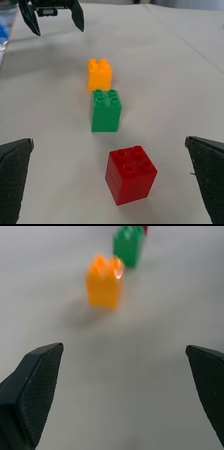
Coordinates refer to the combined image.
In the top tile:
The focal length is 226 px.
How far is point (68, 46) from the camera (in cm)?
44.6
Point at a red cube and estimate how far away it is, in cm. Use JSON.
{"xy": [131, 173], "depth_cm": 17.9}
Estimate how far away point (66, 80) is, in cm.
35.3
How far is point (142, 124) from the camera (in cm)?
29.0
